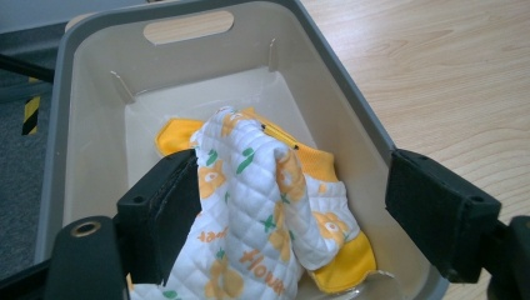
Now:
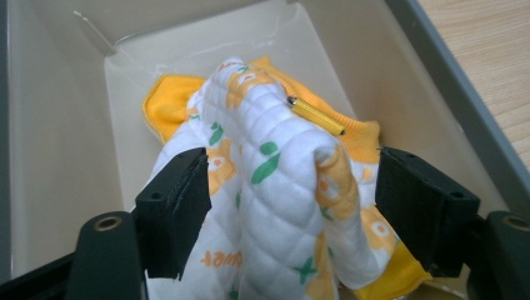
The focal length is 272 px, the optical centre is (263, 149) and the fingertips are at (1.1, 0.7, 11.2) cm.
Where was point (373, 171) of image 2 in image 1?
[327, 187]
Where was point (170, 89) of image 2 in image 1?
[177, 129]
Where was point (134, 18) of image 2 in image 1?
[153, 77]
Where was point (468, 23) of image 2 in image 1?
[402, 89]
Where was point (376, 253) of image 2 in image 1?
[326, 240]
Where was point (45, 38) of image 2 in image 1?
[90, 88]
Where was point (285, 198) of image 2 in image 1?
[256, 178]
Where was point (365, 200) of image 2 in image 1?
[322, 208]
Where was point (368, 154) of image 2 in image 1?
[324, 174]
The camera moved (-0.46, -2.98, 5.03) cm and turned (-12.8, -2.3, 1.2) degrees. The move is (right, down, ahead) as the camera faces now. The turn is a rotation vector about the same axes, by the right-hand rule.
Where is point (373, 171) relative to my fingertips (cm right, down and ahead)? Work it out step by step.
Match in image 1: (327, 187)
Lens distortion: small
Without the rotation = (327, 187) rotated by (12.8, 2.3, -1.2) degrees = (338, 125)
Parallax in y = 125 - 171 = -46 px
Pixels from centre = 125 - 149 = -24 px
Depth = (focal length · move down - pixels from centre · move ahead) / parallax = (272 · (-2.98) - (-24) · 5.03) / (-46) = (-810.56 - (-120.72)) / (-46) = -689.84 / (-46) = 15.0 cm
Right of the camera = (x - centre x) · depth / focal length = (373 - 263) · 15.0 / 272 = 6.1 cm
Down from the camera = (y - centre y) · depth / focal length = (171 - 149) · 15.0 / 272 = 1.2 cm
From the fingertips = (right, down, depth) - fingertips = (6.1, 1.2, 15.0) - (1.1, 0.7, 11.2) = (5.0, 0.5, 3.8) cm
If I closed now, would that point be between the fingertips? no
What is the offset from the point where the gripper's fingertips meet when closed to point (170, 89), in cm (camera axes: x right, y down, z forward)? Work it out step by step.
Match in image 1: (177, 129)
Lens distortion: small
Without the rotation = (177, 129) rotated by (12.8, 2.3, -1.2) degrees = (185, 68)
Parallax in y = 68 - 89 = -21 px
Pixels from centre = 68 - 149 = -81 px
Depth = (focal length · move down - pixels from centre · move ahead) / parallax = (272 · (-2.98) - (-81) · 5.03) / (-21) = (-810.56 - (-407.43)) / (-21) = -403.13 / (-21) = 19.2 cm
Right of the camera = (x - centre x) · depth / focal length = (170 - 263) · 19.2 / 272 = -6.6 cm
Down from the camera = (y - centre y) · depth / focal length = (89 - 149) · 19.2 / 272 = -4.2 cm
From the fingertips = (right, down, depth) - fingertips = (-6.6, -4.2, 19.2) - (1.1, 0.7, 11.2) = (-7.7, -4.9, 8.0) cm
If I closed now, would that point be between the fingertips? no
